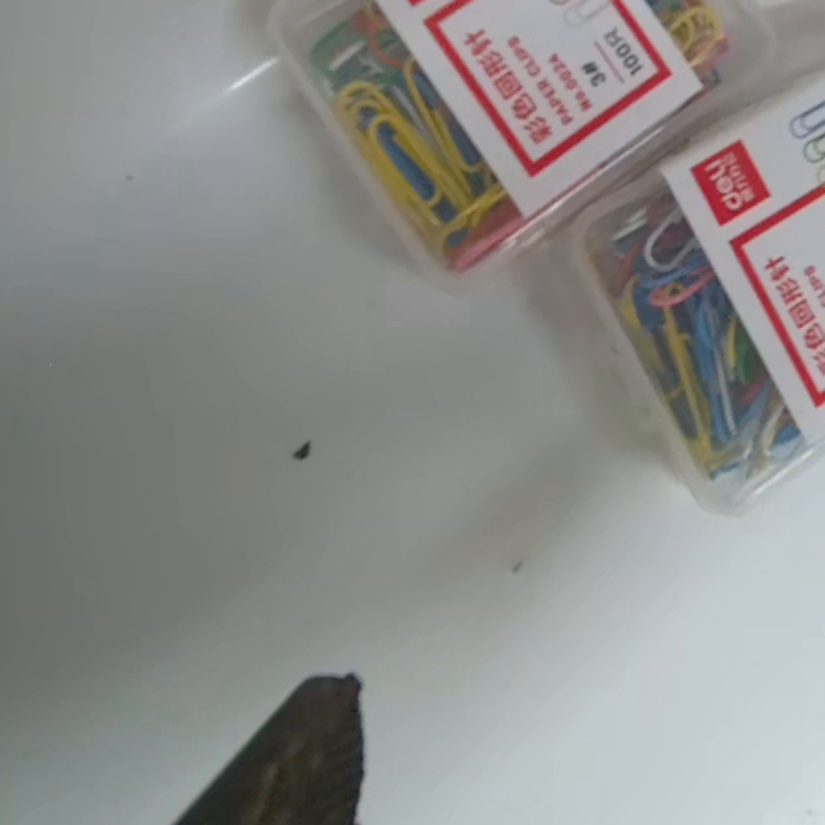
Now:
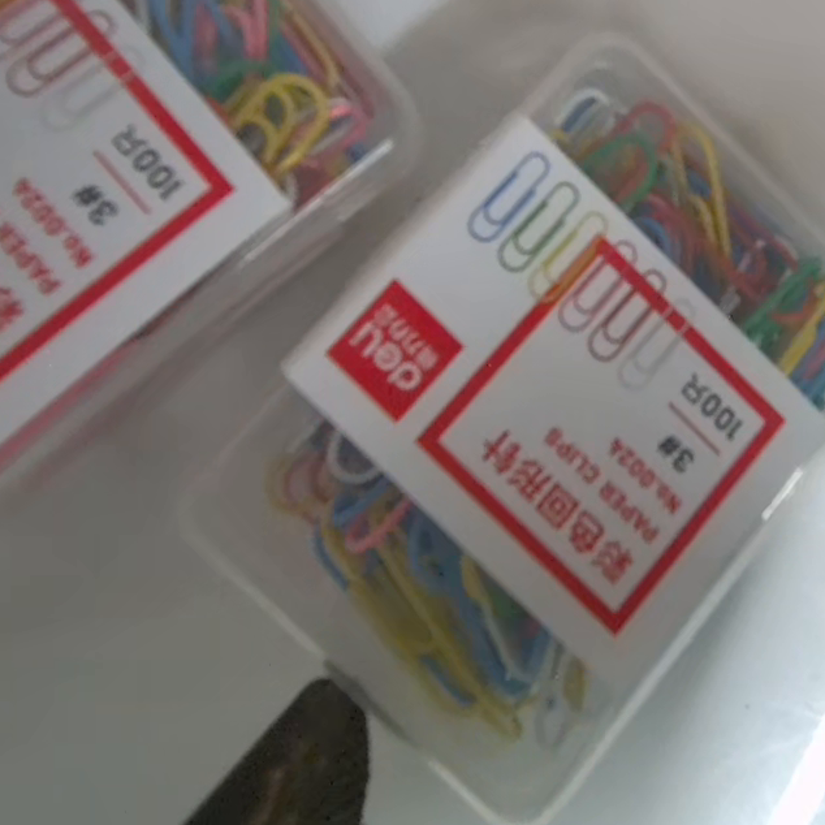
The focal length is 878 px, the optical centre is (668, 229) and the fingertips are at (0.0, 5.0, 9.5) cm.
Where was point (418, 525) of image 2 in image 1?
[700, 302]
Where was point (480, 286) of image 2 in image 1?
[788, 163]
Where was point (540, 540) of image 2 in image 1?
[786, 330]
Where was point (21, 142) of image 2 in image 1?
[554, 31]
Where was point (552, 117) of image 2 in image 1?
out of view
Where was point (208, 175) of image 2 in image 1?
[657, 63]
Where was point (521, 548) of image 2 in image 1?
[774, 330]
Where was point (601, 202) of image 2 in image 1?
out of view
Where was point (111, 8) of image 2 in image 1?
out of view
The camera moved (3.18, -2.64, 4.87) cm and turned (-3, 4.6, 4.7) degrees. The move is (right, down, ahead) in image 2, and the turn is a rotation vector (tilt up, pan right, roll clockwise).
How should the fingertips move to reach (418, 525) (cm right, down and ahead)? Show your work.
In image 1: (700, 302)
Lens distortion: small
Without the rotation = (700, 302) rotated by (3, -4.6, -4.7) degrees = (634, 256)
Shift in y = 256 - 525 = -269 px
Pixels from centre = 256 - 229 = 27 px
Depth = (focal length · move down - pixels from centre · move ahead) / shift = (878 · (-2.64) - 27 · 4.87) / (-269) = (-2317.92 - 131.49) / (-269) = -2449.41 / (-269) = 9.1 cm
Right of the camera ≈ -2.6 cm
Down from the camera ≈ 2.9 cm
From the fingertips = (right, down, depth) - fingertips = (-2.6, 2.9, 9.1) - (0.0, 5.0, 9.5) = (-2.6, -2.1, -0.4) cm
Between the fingers? no
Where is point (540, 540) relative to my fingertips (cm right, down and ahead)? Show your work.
In image 1: (786, 330)
Lens distortion: small
Without the rotation = (786, 330) rotated by (3, -4.6, -4.7) degrees = (720, 276)
Shift in y = 276 - 540 = -264 px
Pixels from centre = 276 - 229 = 47 px
Depth = (focal length · move down - pixels from centre · move ahead) / shift = (878 · (-2.64) - 47 · 4.87) / (-264) = (-2317.92 - 228.89) / (-264) = -2546.81 / (-264) = 9.6 cm
Right of the camera ≈ -1.4 cm
Down from the camera ≈ 3.2 cm
From the fingertips = (right, down, depth) - fingertips = (-1.4, 3.2, 9.6) - (0.0, 5.0, 9.5) = (-1.4, -1.8, 0.1) cm
Between the fingers? maybe
